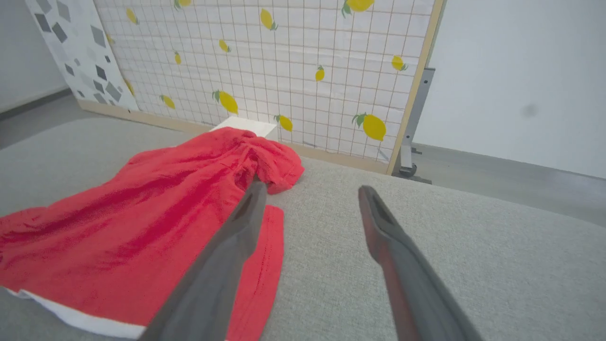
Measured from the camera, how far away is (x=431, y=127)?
925mm

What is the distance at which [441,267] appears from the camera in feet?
0.744

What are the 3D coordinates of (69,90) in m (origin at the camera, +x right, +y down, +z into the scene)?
(-1.737, -0.593, 1.663)

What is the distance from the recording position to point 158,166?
11.15 inches

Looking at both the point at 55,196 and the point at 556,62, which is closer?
the point at 55,196

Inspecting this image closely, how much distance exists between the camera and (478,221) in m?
0.283

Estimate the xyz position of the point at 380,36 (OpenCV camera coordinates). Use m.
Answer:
(0.222, -0.377, 0.655)

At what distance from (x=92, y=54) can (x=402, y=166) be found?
1.518 m

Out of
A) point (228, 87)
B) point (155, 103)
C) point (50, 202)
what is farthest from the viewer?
point (155, 103)

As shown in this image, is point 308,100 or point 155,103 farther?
point 155,103

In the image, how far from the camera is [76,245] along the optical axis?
219 mm

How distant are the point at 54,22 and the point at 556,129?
2194mm

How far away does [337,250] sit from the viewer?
239 mm

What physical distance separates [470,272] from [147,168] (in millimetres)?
370

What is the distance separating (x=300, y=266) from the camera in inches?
8.80

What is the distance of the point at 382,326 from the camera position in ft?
0.603

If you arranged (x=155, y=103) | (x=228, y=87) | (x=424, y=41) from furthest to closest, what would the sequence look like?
(x=155, y=103), (x=228, y=87), (x=424, y=41)

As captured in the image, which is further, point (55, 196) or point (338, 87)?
point (338, 87)

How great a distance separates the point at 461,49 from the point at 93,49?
156.5 centimetres

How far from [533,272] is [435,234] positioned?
0.317 ft

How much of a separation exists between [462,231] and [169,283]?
0.310 meters

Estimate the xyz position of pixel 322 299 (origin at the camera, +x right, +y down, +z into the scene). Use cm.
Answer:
(1.7, 11.2, 20.0)

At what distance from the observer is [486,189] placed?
2.833 ft
